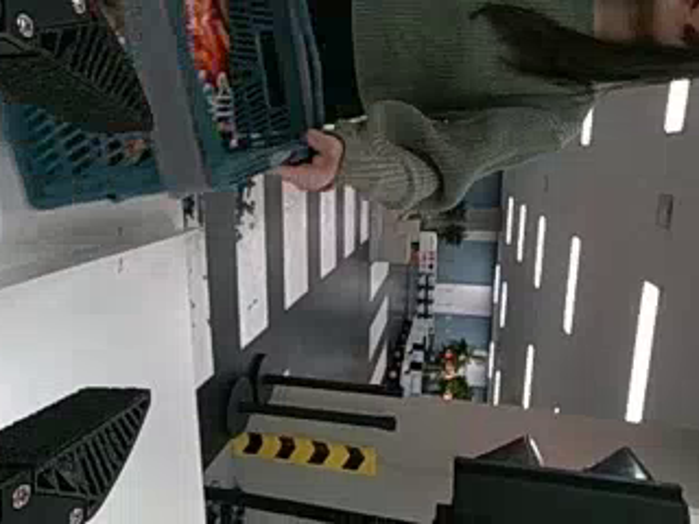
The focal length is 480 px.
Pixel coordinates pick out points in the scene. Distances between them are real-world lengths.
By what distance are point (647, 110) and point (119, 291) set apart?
4.761m

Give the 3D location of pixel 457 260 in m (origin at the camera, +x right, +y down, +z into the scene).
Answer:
(3.387, -0.038, 15.130)

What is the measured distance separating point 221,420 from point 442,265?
43.700 ft

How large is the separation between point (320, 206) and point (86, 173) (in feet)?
12.186

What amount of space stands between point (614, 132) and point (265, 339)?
4.175m

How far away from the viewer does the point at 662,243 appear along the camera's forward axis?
3.720m

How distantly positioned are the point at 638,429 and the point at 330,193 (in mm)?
2985

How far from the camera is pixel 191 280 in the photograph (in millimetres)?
2106

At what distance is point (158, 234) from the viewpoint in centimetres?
64.6

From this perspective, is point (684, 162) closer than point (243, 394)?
No

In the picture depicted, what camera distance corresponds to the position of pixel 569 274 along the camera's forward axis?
646.4 cm

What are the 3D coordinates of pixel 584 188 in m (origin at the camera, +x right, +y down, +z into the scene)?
(2.872, -0.901, 5.928)

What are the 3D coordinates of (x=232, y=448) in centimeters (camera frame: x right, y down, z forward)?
(-65.2, 104.1, 260.5)

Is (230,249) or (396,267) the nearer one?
(230,249)

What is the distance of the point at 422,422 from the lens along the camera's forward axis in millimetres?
2915

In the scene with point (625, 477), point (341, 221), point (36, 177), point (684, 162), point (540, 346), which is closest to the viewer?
point (36, 177)

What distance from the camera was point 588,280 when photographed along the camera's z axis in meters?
5.595

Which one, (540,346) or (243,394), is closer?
(243,394)

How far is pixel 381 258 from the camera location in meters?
6.853

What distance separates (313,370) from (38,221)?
3.879 meters

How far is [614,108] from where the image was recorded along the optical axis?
4966mm

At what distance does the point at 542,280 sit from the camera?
8131 mm

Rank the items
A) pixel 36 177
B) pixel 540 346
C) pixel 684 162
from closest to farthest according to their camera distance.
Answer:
pixel 36 177 → pixel 684 162 → pixel 540 346
